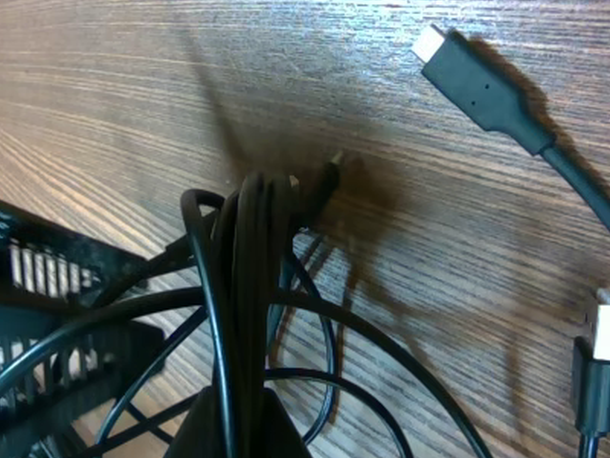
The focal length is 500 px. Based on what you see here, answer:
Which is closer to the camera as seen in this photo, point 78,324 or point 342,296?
point 78,324

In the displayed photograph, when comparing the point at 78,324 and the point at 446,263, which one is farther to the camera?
the point at 446,263

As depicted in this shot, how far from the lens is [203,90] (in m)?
0.195

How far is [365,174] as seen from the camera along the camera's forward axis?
0.506 feet

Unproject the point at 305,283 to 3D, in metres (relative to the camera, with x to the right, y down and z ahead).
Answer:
(0.000, 0.019, 0.174)

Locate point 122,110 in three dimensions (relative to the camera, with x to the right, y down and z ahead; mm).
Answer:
(-92, -60, 239)

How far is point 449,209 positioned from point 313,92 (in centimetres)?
5.7

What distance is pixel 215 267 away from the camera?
0.086m

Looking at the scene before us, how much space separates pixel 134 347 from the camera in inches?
5.44

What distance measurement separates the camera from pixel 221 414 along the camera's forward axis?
74 millimetres

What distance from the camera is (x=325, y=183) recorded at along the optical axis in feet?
0.531

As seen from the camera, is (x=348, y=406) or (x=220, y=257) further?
(x=348, y=406)

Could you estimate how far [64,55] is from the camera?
0.883 feet

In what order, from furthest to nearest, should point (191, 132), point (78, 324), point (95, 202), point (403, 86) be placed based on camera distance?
point (95, 202) > point (191, 132) > point (403, 86) > point (78, 324)

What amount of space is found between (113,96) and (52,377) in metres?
0.161

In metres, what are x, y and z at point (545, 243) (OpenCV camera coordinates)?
(0.057, 0.003, 0.125)

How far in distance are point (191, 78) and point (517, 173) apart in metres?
0.131

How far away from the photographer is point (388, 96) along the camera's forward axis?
5.67 inches

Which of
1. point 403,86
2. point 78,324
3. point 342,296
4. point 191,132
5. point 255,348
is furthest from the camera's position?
point 191,132

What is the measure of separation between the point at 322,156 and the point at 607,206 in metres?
0.079

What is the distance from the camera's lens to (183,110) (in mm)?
206

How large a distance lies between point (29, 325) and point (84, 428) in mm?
288

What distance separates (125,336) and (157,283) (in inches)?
4.37
